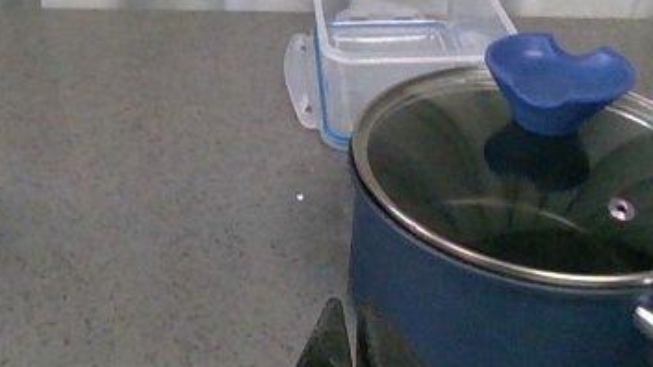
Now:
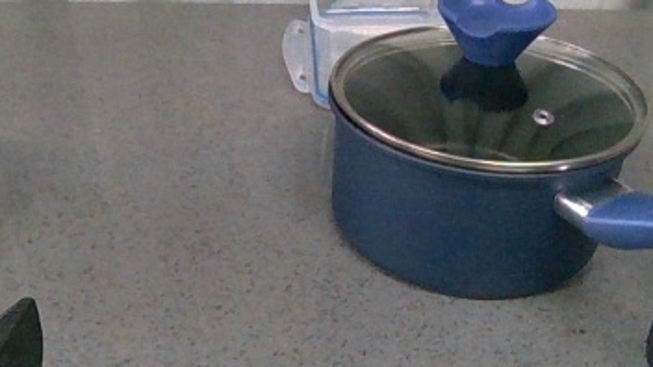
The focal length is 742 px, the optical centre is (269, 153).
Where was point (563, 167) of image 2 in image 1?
[647, 281]
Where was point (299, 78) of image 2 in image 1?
[304, 110]
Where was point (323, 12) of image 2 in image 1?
[330, 27]
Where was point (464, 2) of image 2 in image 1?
[517, 54]
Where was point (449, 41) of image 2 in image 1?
[488, 86]
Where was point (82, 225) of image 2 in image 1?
[53, 310]
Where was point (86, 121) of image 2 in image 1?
[59, 165]
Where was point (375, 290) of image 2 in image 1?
out of view
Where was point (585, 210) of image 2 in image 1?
out of view
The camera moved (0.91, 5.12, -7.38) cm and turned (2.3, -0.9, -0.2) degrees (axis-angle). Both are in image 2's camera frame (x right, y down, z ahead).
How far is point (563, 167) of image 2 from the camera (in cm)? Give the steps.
In image 1: (647, 281)
Lens distortion: small
Without the rotation = (647, 281) rotated by (-2.3, 0.9, 0.2) degrees = (664, 314)
Disparity in y = 314 - 167 = 147 px
Pixels from centre = 314 - 153 = 161 px
Depth = (focal length * move down - pixels from centre * move ahead) / disparity = (742 * 5.12 - 161 * (-7.38)) / 147 = (3799.04 - (-1188.18)) / 147 = 4987.22 / 147 = 33.9 cm
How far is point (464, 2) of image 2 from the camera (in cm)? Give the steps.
In image 1: (517, 54)
Lens distortion: small
Without the rotation = (517, 54) rotated by (-2.3, 0.9, 0.2) degrees = (529, 85)
Disparity in y = 85 - 2 = 83 px
Pixels from centre = 85 - 153 = -68 px
Depth = (focal length * move down - pixels from centre * move ahead) / disparity = (742 * 5.12 - (-68) * (-7.38)) / 83 = (3799.04 - 501.84) / 83 = 3297.2 / 83 = 39.7 cm
